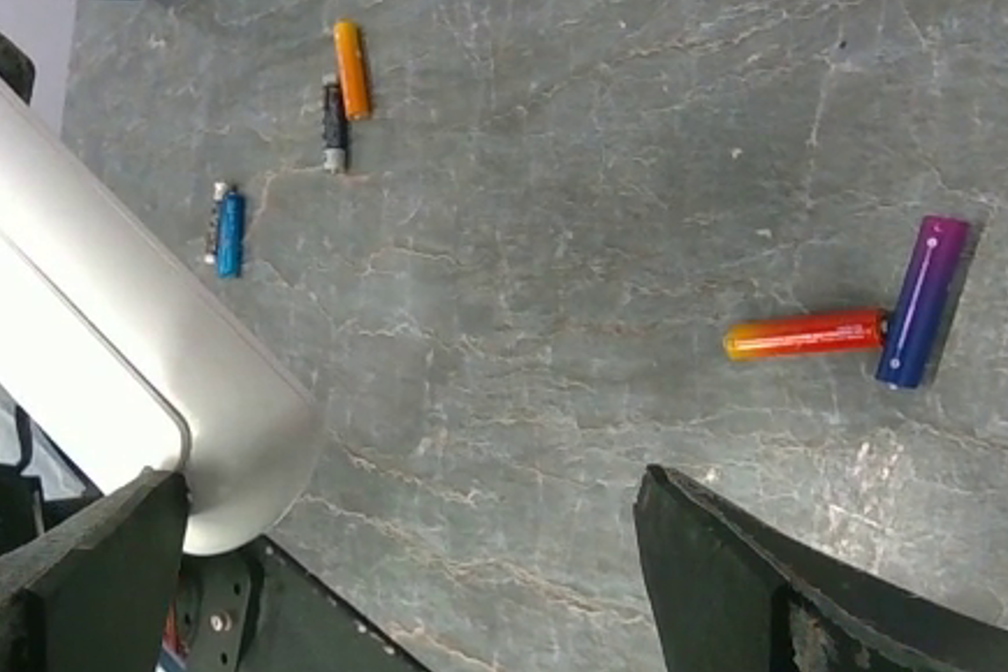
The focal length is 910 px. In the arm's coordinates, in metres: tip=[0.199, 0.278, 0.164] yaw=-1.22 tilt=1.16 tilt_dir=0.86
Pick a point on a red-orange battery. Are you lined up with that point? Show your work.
Red-orange battery: pixel (842, 330)
Going straight down, the gripper lands at: (810, 454)
Offset right in the image ≈ 0.014 m
Offset up in the image ≈ 0.033 m
Image right, in the arm's axes = (cos(yaw), sin(yaw)) = (cos(-1.22), sin(-1.22)) = (0.344, -0.939)
Image up, in the arm's axes = (-sin(yaw), cos(yaw)) = (0.939, 0.344)
Move = offset right × image right + offset up × image up = 0.014 × (0.344, -0.939) + 0.033 × (0.939, 0.344) = (0.036, -0.002) m
Goal = tip + move = (0.199, 0.278) + (0.036, -0.002) = (0.235, 0.276) m
Distance to move = √(0.036² + (-0.002)²) = 0.036 m
Lined up (within 0.02 m)? 0.036 ≥ 0.02, so no
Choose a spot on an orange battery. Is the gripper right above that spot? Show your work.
Orange battery: pixel (346, 33)
Going straight down, the gripper lands at: (810, 454)
Offset right in the image ≈ -0.188 m
Offset up in the image ≈ 0.178 m
Image right, in the arm's axes = (cos(yaw), sin(yaw)) = (cos(-1.22), sin(-1.22)) = (0.344, -0.939)
Image up, in the arm's axes = (-sin(yaw), cos(yaw)) = (0.939, 0.344)
Move = offset right × image right + offset up × image up = -0.188 × (0.344, -0.939) + 0.178 × (0.939, 0.344) = (0.102, 0.238) m
Goal = tip + move = (0.199, 0.278) + (0.102, 0.238) = (0.301, 0.516) m
Distance to move = √(0.102² + 0.238²) = 0.259 m
Lined up (within 0.02 m)? 0.259 ≥ 0.02, so no
